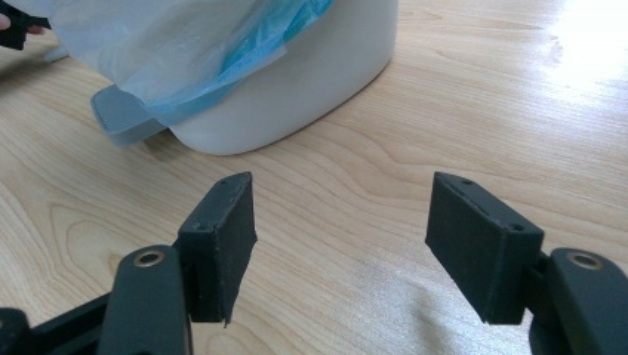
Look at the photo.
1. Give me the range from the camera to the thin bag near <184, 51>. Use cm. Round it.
Seen from the camera, the thin bag near <184, 51> lies at a depth of 13 cm.
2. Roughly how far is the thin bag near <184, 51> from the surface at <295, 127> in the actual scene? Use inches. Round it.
In the real scene, the thin bag near <184, 51> and the surface at <295, 127> are separated by 3 in, point to point.
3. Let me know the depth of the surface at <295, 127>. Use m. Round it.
The surface at <295, 127> sits 0.20 m from the camera.
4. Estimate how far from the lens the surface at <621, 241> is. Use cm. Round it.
From the lens, the surface at <621, 241> is about 13 cm away.
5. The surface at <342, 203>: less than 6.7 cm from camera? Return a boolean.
false
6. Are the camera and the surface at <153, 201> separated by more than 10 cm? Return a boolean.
true
